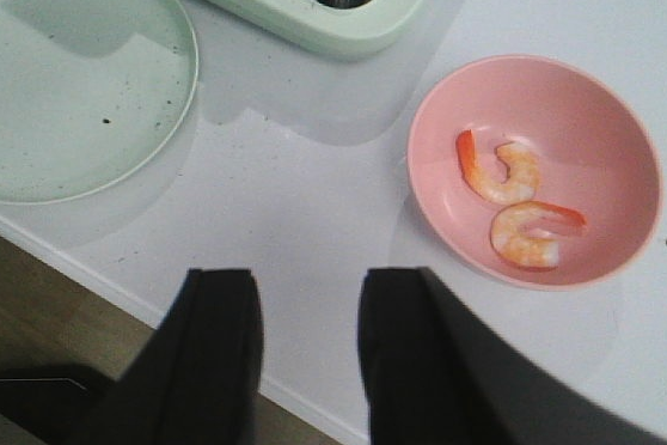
Determine the physical width of the pink bowl @ [599, 166]. 5.2 inches.
What's the as-the-crow-flies distance from the pink bowl @ [599, 166] to the shrimp @ [524, 250]? 2.7 inches.
Need depth of the shrimp @ [524, 250] from the camera. 13.3 inches.
